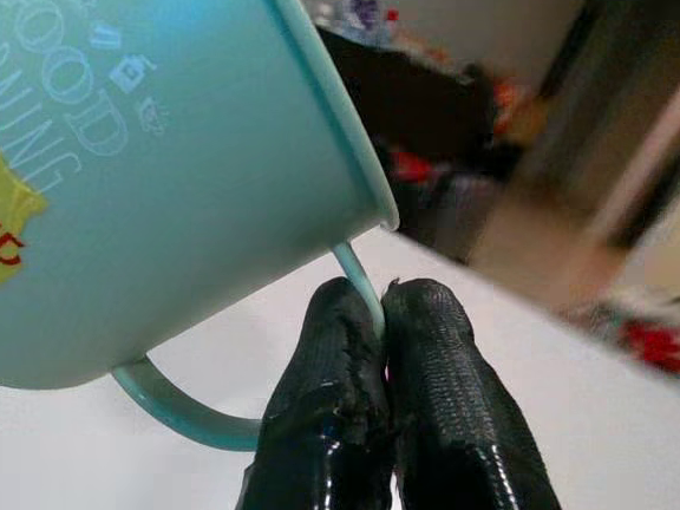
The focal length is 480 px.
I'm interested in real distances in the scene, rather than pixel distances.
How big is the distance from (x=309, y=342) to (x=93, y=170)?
0.046 meters

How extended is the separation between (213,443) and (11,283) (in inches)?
2.04

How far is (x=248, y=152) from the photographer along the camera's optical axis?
3.10 inches

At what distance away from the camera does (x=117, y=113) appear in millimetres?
77

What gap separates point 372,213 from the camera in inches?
3.42

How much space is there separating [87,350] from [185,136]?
5.2 cm

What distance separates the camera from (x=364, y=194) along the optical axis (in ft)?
0.276

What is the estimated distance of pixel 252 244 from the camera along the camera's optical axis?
88 millimetres

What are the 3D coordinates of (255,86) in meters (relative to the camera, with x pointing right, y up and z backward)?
(-0.013, 0.026, -0.075)

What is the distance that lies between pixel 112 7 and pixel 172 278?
1.80 inches

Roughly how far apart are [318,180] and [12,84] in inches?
2.01

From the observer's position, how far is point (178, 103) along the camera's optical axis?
7.6cm

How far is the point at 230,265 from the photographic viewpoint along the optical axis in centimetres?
9.1

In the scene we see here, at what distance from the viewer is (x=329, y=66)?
0.074m

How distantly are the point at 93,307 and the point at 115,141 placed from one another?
3.4 cm

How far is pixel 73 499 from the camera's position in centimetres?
20.1

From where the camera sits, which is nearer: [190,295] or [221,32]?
[221,32]

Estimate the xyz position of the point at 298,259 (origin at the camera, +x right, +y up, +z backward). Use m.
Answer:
(-0.008, -0.001, -0.095)

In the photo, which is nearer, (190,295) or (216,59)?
(216,59)

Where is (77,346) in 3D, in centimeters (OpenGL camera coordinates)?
(-5.4, -1.9, -9.8)
